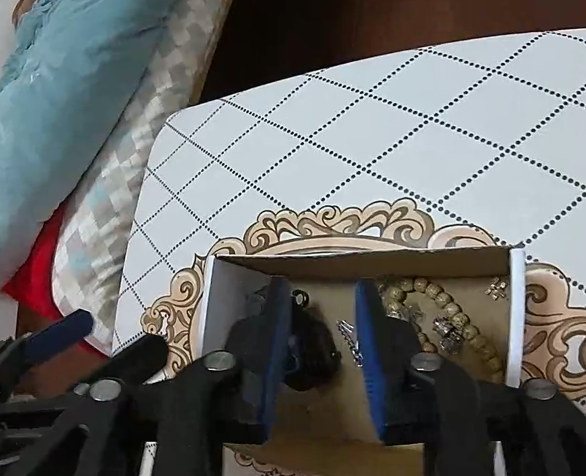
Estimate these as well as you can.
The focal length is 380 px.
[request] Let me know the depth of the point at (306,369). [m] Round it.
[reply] 0.22 meters, roughly.
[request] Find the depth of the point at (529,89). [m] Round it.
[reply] It's roughly 0.21 meters from the lens.
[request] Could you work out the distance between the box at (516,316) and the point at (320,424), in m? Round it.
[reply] Around 0.16 meters.
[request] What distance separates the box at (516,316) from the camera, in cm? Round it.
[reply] 14 centimeters or so.
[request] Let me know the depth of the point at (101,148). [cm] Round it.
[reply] It's 47 centimeters away.
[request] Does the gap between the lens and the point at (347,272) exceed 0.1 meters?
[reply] Yes
